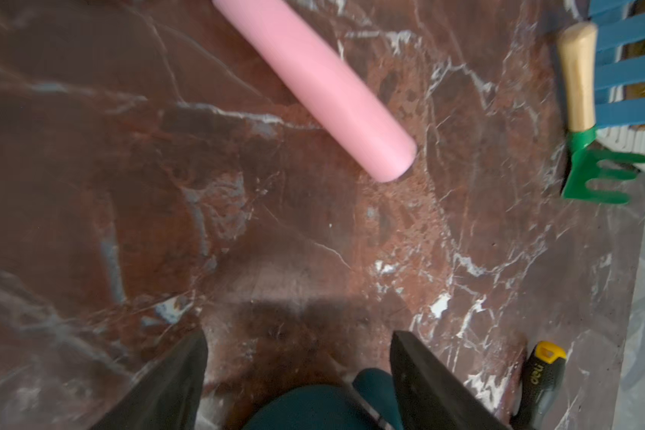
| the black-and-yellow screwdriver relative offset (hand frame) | 23.1 centimeters to the right, 15.4 centimeters down and 8.3 centimeters forward |
